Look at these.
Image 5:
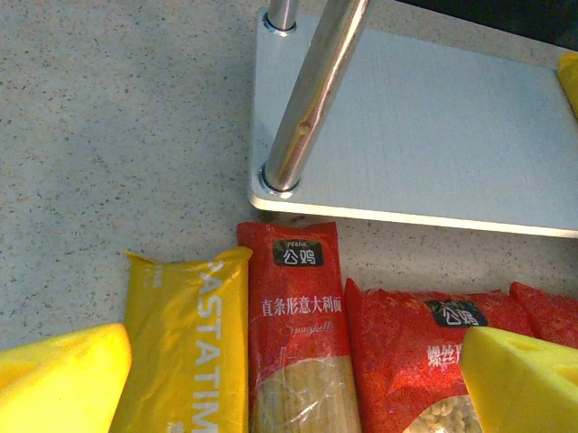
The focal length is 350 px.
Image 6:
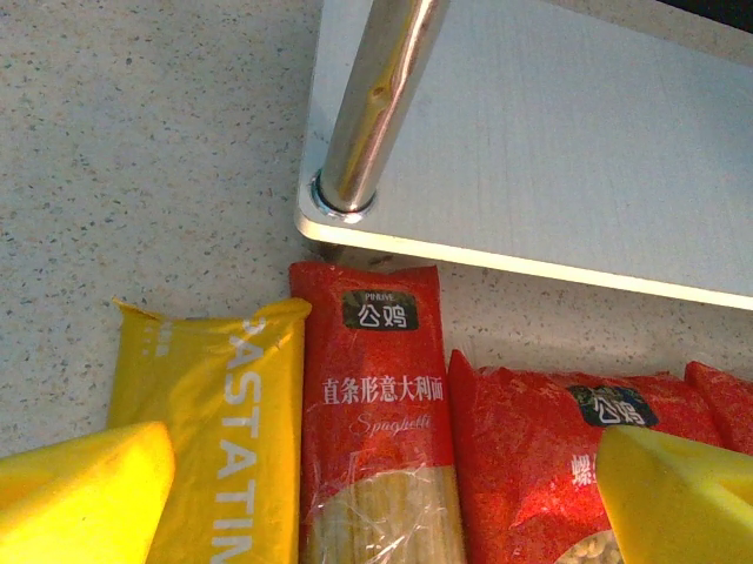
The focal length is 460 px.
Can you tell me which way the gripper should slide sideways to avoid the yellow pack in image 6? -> right
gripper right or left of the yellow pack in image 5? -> right
